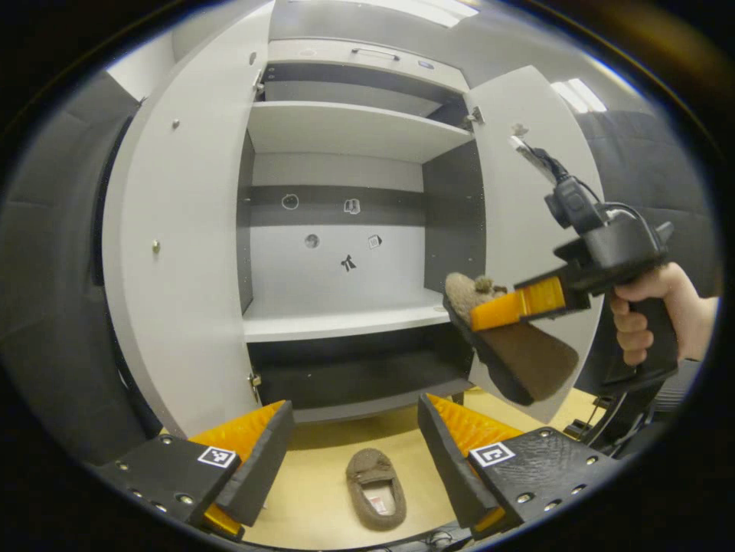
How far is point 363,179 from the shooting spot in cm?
56.4

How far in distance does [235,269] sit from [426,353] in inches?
20.94

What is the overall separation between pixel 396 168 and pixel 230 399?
2.130 ft

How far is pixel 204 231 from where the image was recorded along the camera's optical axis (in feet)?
0.632

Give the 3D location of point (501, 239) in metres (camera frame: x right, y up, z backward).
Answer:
(0.253, 0.078, -0.408)

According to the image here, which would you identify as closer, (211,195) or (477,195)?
(211,195)

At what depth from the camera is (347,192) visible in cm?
55.7

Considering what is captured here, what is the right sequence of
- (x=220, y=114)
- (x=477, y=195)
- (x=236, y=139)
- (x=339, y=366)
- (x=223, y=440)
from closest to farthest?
(x=223, y=440)
(x=220, y=114)
(x=236, y=139)
(x=477, y=195)
(x=339, y=366)

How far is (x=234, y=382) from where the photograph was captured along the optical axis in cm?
24.3

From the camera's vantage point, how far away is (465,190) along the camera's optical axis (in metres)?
0.480

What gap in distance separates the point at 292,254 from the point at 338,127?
1.102ft

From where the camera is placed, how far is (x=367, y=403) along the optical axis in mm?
418

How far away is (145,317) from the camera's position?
0.092m

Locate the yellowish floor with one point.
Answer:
[317,475]

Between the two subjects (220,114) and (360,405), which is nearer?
(220,114)

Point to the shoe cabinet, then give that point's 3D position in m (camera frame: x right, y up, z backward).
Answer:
(347, 231), at (-0.045, 0.120, -0.566)

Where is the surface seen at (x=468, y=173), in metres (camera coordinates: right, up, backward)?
(0.226, 0.254, -0.464)

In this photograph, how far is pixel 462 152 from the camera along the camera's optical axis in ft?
1.528

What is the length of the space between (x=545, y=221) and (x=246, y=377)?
540 mm
